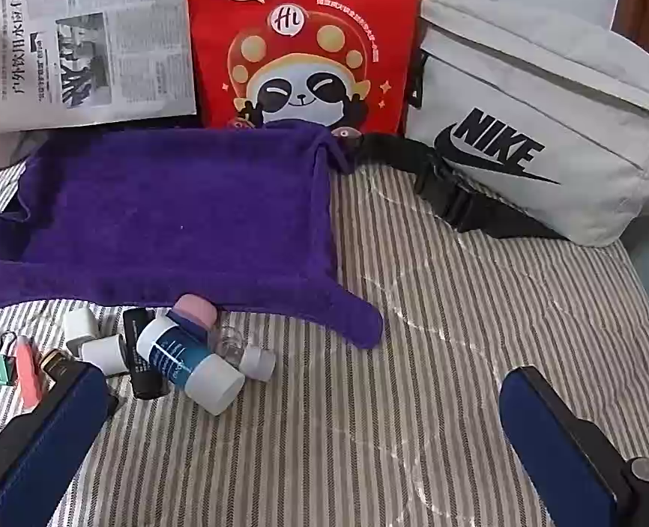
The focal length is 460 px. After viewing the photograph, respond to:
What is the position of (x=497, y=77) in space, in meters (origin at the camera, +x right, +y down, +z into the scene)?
(0.165, -0.173, 0.390)

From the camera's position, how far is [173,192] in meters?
0.456

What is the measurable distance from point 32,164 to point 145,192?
0.485ft

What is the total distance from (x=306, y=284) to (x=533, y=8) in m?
0.330

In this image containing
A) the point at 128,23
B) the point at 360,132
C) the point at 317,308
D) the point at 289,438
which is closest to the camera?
the point at 289,438

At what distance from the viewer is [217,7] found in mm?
397

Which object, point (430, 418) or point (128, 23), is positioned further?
point (128, 23)

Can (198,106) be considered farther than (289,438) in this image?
Yes

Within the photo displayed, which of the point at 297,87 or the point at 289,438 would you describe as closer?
the point at 289,438

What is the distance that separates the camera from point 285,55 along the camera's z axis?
432 millimetres

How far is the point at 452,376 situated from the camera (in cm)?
33.4

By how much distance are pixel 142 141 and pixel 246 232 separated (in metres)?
0.178

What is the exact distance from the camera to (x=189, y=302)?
1.150 ft

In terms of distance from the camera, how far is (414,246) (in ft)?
1.392

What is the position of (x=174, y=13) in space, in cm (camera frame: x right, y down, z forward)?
(-15.0, -25.0, 39.6)

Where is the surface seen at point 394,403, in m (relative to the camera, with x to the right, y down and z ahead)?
(0.051, 0.101, 0.320)

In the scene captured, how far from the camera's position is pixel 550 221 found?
424mm

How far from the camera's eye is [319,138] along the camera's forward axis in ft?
1.513

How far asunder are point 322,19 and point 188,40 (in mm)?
138

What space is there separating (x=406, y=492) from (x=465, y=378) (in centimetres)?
10.1

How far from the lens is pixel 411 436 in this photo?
0.304 meters

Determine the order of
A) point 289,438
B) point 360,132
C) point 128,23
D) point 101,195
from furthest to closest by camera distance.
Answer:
point 360,132, point 101,195, point 128,23, point 289,438

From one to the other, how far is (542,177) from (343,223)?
0.657 feet
